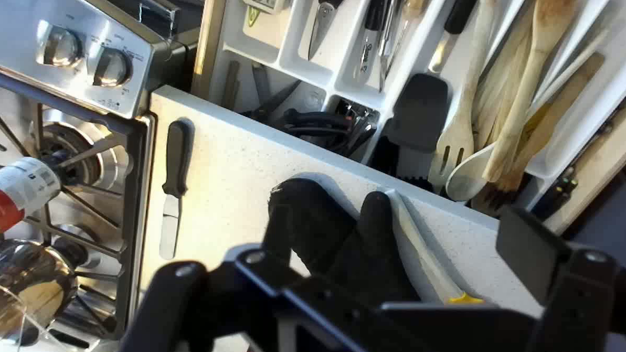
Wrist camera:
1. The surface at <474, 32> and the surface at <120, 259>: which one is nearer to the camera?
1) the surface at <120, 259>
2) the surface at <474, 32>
2
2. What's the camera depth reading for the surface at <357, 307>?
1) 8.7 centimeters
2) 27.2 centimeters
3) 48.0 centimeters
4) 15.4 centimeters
1
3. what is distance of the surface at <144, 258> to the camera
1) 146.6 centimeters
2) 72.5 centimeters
2
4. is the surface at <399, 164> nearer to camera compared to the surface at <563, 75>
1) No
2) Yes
1
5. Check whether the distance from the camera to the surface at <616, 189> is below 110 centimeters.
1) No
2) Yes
2
